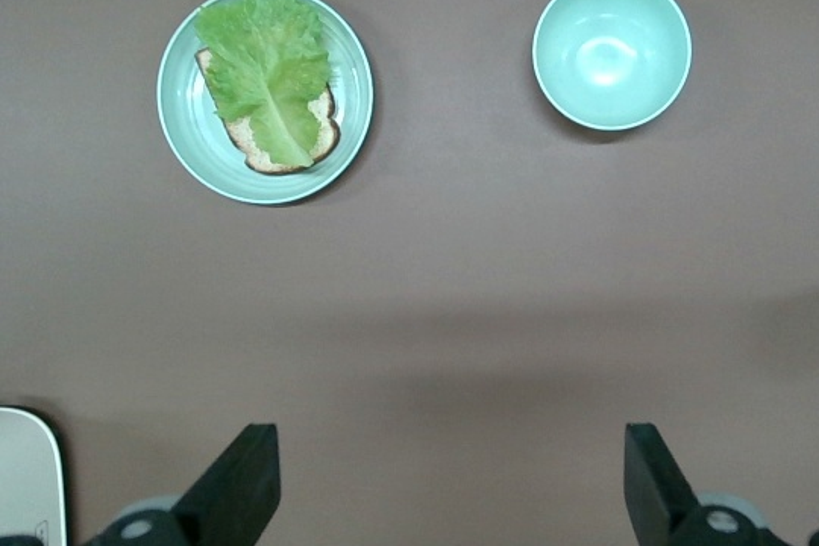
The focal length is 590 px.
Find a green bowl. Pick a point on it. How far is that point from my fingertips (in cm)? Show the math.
Where the fingertips would meet: at (453, 436), depth ≈ 16.4 cm
Green bowl: at (611, 41), depth ≈ 53.3 cm
Forward = object depth - fingertip depth = 53.3 - 16.4 = 36.9 cm
Right of the fingertips ≈ 12.1 cm
Down from the fingertips ≈ -21.9 cm
Straight-line distance = √(forward² + right² + down²) = √(36.9² + 12.1² + (-21.9)²) = 44.6 cm
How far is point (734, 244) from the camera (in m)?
0.553
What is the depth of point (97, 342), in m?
0.568
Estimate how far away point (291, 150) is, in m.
0.508
